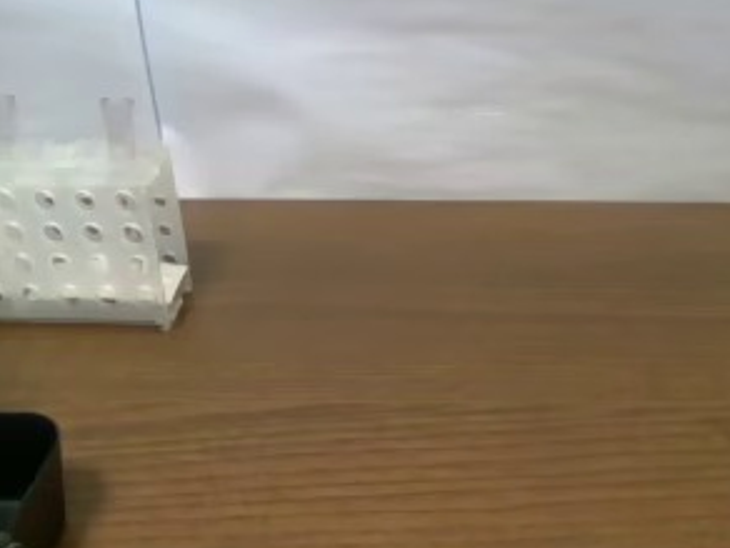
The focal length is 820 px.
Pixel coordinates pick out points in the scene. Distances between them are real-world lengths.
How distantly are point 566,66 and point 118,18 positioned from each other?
316mm

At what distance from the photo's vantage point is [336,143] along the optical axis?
2.064 ft

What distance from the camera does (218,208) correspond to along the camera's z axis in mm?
638

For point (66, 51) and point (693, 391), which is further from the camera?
point (66, 51)

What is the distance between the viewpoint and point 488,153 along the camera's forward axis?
62.5 cm

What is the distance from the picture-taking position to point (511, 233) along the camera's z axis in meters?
0.589

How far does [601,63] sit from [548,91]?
0.135 ft

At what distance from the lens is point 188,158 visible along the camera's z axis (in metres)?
0.643

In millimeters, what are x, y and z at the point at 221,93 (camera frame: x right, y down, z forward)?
(-103, -130, 618)

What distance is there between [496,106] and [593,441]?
302 mm

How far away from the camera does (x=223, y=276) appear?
0.545m

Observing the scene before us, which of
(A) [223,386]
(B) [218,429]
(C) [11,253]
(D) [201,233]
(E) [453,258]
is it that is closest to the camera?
(B) [218,429]

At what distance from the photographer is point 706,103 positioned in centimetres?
59.3

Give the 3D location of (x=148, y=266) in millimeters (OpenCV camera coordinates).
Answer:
(-122, -3, 480)

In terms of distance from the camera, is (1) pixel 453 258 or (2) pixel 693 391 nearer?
(2) pixel 693 391

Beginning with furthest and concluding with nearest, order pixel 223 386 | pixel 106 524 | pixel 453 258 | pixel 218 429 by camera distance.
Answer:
pixel 453 258 → pixel 223 386 → pixel 218 429 → pixel 106 524

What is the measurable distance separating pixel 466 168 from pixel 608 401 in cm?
26.8

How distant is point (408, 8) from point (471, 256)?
0.580 ft

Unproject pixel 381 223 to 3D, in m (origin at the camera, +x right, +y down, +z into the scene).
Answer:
(0.013, -0.036, 0.608)

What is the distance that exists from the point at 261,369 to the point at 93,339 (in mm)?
105

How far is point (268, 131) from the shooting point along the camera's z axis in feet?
2.063

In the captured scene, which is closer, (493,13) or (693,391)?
(693,391)

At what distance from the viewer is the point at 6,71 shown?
2.039ft
